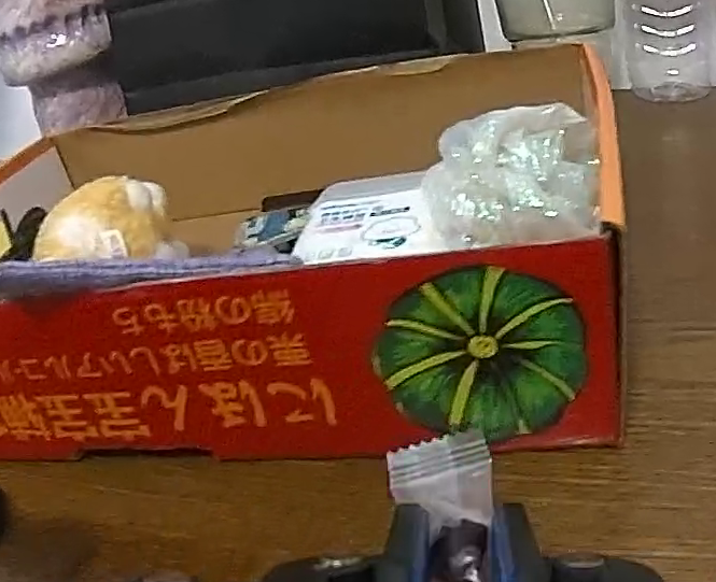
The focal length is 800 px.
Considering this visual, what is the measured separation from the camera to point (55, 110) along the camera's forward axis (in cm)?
63.7

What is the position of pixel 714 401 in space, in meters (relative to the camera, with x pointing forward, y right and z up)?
(0.232, 0.111, -0.034)

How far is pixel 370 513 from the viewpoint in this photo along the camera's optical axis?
225 mm

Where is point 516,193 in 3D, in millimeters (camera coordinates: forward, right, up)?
(262, 52, 33)

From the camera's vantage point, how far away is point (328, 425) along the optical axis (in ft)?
0.792

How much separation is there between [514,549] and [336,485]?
5.28 inches

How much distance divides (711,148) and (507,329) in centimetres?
28.1

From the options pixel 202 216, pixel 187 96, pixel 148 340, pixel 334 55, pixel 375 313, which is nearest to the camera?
pixel 375 313

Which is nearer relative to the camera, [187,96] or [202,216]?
[202,216]

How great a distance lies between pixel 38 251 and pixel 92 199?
31mm

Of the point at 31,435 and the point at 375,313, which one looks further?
the point at 31,435

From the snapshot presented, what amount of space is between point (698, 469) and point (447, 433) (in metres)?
0.075

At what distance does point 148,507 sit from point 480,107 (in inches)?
10.36

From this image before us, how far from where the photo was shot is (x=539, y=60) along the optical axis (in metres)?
0.388

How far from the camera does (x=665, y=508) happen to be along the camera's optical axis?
0.200 m

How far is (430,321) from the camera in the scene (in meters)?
0.213

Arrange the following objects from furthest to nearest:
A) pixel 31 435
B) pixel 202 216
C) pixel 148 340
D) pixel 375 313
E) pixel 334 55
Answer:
pixel 334 55 → pixel 202 216 → pixel 31 435 → pixel 148 340 → pixel 375 313

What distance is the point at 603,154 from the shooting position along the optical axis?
237 mm

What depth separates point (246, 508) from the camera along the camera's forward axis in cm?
24.0

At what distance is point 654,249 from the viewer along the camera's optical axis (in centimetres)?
32.9

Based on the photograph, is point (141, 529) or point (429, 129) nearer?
point (141, 529)

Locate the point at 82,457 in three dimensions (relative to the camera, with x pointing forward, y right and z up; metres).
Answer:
(0.281, -0.104, -0.060)

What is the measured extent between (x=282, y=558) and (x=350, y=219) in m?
0.137
